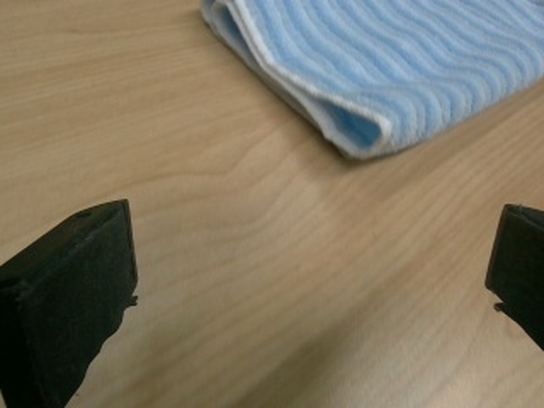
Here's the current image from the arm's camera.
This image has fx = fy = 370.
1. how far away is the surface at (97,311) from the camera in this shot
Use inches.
2.9 inches
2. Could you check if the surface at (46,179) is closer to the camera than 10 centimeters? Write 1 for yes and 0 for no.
0
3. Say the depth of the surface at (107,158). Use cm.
15.1 centimeters
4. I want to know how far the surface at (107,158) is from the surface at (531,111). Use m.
0.235 meters
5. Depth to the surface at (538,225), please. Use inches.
2.9 inches
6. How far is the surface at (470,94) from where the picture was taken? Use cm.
18.5 centimeters
